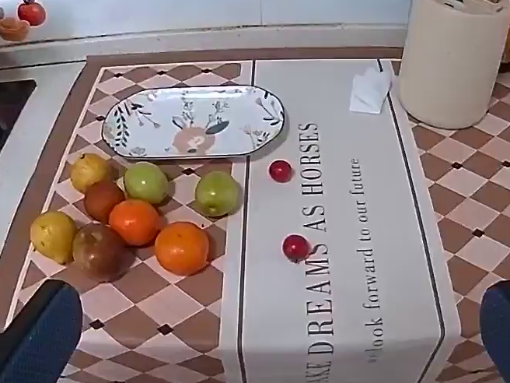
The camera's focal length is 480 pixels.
If the robot picked up the patterned oval plate @ (x=234, y=121), would it need to carry it left or right to reach the cream utensil holder @ (x=454, y=43)? Answer in JSON.
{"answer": "right"}

In the image, should the cream utensil holder @ (x=454, y=43) move up or down to reach the patterned oval plate @ (x=234, y=121)? Answer in JSON.
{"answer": "down"}

